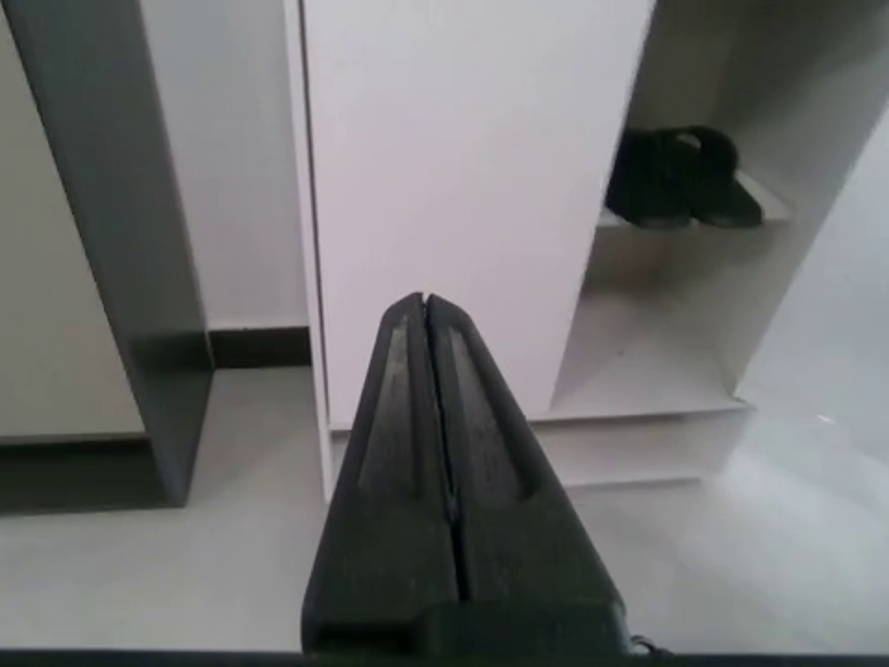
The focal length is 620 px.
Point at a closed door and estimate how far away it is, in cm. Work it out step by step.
Position in the image: (471, 186)
Edge pixels: (315, 214), (599, 214)
Apparent size = 599 − 315 = 284 px
Real size ≈ 22.3 cm
Distance from the camera = focal length × real size ÷ apparent size = 620 × 22.3 ÷ 284 = 48.7 cm
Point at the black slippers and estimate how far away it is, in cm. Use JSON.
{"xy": [686, 176], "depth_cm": 57.8}
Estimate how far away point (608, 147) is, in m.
0.449
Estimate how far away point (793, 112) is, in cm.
55.6
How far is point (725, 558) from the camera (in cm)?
65.8
